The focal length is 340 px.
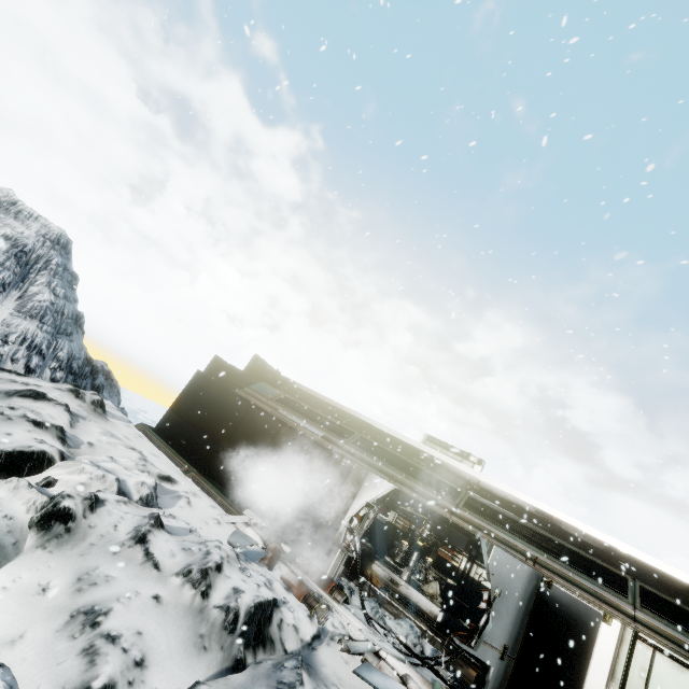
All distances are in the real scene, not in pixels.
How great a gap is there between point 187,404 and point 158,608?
9157 millimetres

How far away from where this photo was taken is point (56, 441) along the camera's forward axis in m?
7.64

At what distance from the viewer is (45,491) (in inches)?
236

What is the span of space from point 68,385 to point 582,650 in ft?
51.1

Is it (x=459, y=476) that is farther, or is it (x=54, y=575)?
(x=459, y=476)

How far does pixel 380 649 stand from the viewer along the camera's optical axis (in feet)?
21.3

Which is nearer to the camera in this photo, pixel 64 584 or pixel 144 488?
pixel 64 584

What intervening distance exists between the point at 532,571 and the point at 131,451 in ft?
33.3

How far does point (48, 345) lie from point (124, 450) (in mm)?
5719

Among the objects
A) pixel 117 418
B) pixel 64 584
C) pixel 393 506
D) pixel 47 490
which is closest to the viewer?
pixel 64 584

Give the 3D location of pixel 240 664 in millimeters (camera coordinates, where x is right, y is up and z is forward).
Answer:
(-1472, -4539, 4883)

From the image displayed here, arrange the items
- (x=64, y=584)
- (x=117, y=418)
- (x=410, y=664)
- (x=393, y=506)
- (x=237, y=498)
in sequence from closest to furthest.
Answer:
(x=64, y=584) < (x=410, y=664) < (x=237, y=498) < (x=117, y=418) < (x=393, y=506)

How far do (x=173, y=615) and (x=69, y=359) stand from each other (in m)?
11.4

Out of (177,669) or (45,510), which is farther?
(45,510)

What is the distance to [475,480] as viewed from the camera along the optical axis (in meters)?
10.7

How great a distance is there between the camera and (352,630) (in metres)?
7.09

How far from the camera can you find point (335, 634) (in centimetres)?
665

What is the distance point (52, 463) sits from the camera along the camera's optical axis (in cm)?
681

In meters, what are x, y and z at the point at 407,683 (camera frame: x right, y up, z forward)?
(1.12, -6.00, 6.10)

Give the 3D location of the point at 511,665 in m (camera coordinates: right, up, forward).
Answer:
(3.17, -6.09, 6.53)

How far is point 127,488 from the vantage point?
7176 millimetres

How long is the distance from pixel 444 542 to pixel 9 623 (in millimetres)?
14890

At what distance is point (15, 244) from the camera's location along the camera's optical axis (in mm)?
12070
